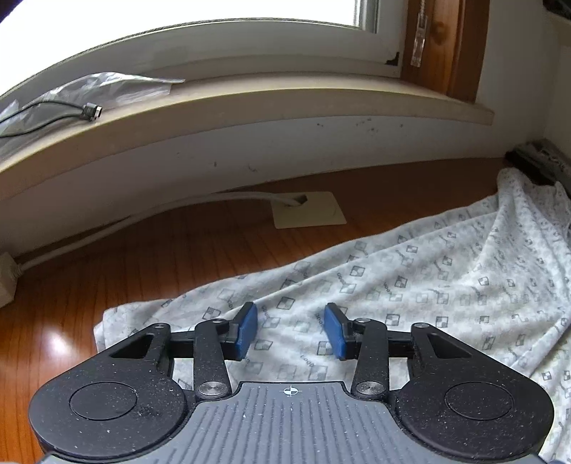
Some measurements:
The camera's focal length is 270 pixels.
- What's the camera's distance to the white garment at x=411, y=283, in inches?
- 7.2 in
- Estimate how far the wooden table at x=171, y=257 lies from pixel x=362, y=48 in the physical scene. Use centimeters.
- 37.8 cm
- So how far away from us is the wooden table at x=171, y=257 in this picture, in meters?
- 0.215 m
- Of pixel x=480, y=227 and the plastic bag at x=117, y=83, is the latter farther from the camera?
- no
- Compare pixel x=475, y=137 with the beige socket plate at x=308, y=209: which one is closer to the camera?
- the beige socket plate at x=308, y=209
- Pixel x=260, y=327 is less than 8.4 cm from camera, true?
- no
